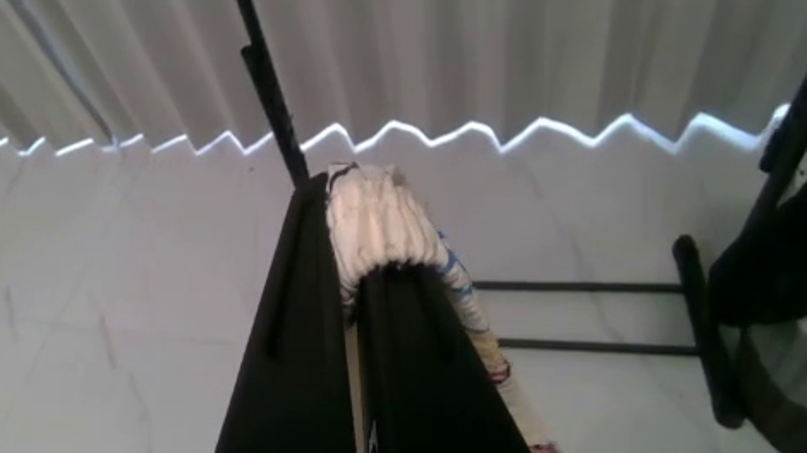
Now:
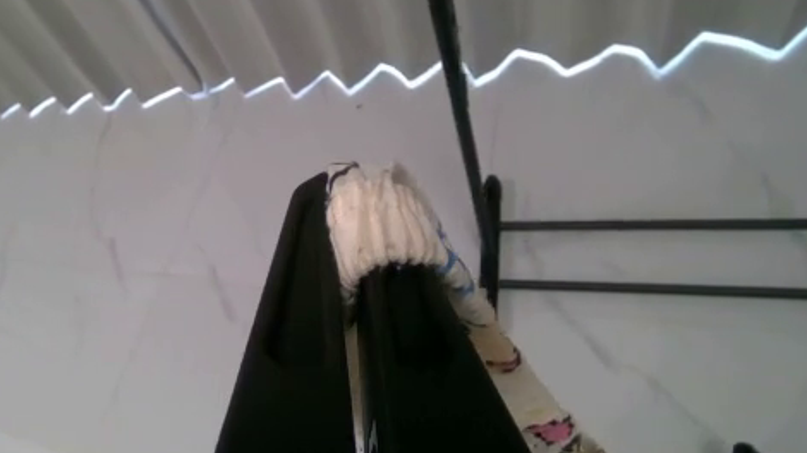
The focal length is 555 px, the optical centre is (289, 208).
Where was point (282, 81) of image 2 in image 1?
[186, 139]
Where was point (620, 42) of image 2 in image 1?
[475, 119]
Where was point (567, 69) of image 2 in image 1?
[431, 140]
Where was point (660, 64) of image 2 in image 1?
[503, 142]
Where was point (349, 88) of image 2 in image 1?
[245, 148]
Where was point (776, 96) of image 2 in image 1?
[592, 176]
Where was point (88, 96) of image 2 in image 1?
[3, 141]
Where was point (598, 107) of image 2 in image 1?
[454, 177]
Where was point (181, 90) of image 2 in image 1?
[92, 141]
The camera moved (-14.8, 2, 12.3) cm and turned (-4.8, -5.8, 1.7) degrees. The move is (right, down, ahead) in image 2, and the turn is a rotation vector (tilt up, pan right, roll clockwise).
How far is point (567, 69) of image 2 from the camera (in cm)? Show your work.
Same point in image 1: (431, 140)
Lens distortion: small
With the camera's turn undone = (431, 140) rotated by (4.8, 5.8, -1.7) degrees = (492, 84)
Disparity in x = 492 − 567 = -75 px
Pixels from centre = 492 − 289 = 203 px
Depth = (focal length × move right − pixels from centre × move ahead) / disparity = (555 × (-14.8) − 203 × 12.3) / (-75) = (-8214 − 2496.9) / (-75) = -10710.9 / (-75) = 142.8 cm
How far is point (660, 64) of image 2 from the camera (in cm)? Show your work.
Same point in image 1: (503, 142)
Lens distortion: small
With the camera's turn undone = (503, 142) rotated by (4.8, 5.8, -1.7) degrees = (571, 82)
Disparity in x = 571 − 660 = -89 px
Pixels from centre = 571 − 289 = 282 px
Depth = (focal length × move right − pixels from centre × move ahead) / disparity = (555 × (-14.8) − 282 × 12.3) / (-89) = (-8214 − 3468.6) / (-89) = -11682.6 / (-89) = 131.3 cm
